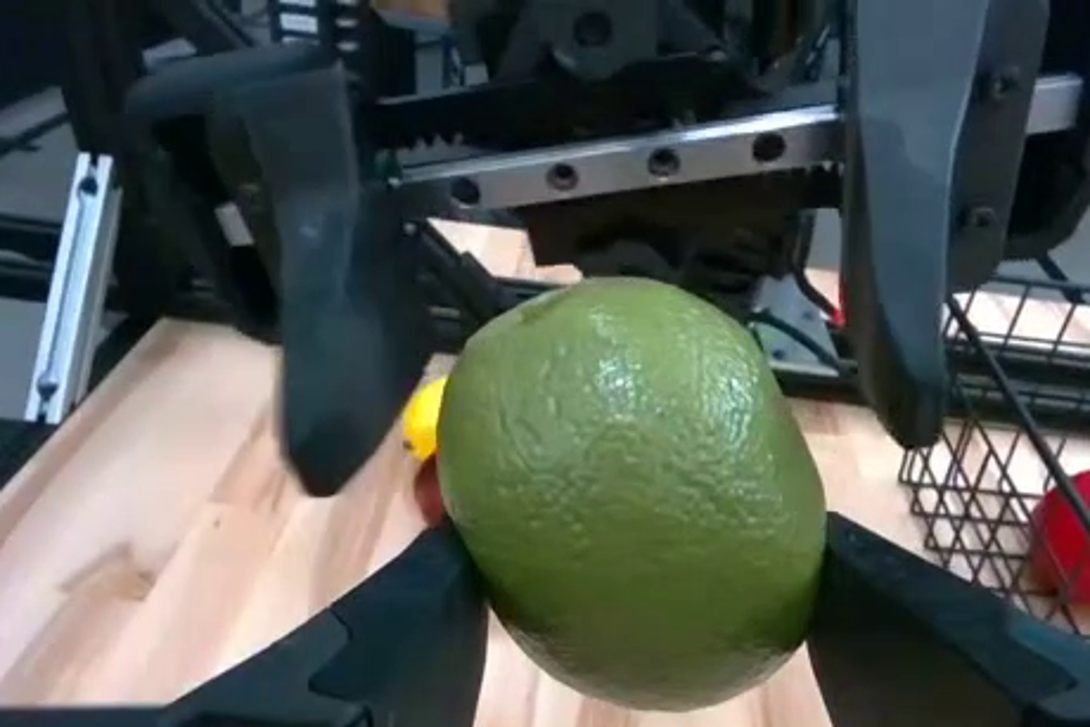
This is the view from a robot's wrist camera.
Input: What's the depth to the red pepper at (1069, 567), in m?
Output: 0.377 m
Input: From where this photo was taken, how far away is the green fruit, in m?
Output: 0.079 m
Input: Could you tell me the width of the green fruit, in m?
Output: 0.039 m
